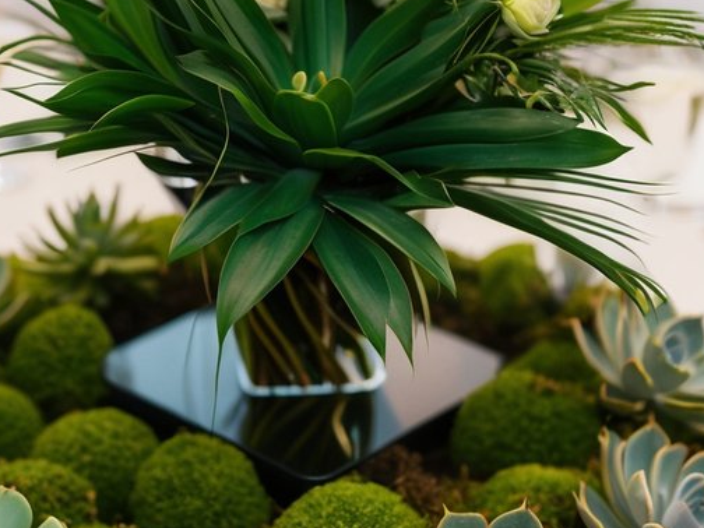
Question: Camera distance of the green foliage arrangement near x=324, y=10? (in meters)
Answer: 1.32

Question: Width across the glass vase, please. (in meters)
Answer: 0.09

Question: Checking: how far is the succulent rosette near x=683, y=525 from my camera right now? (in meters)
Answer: 1.26

